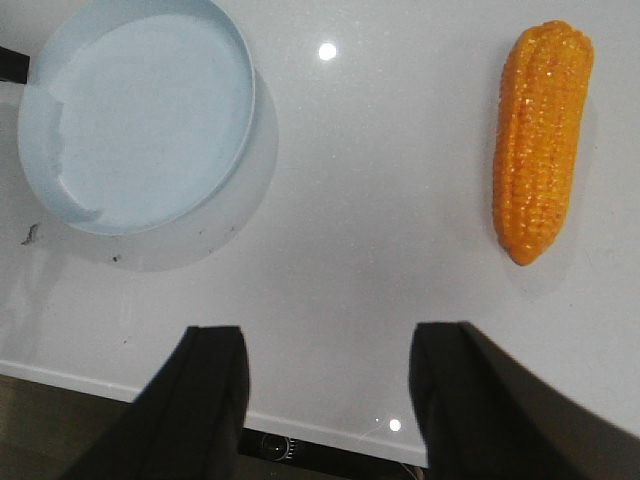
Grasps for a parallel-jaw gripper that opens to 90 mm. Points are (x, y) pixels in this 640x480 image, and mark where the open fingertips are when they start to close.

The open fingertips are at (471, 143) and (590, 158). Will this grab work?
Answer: Yes

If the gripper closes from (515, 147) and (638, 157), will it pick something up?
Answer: No

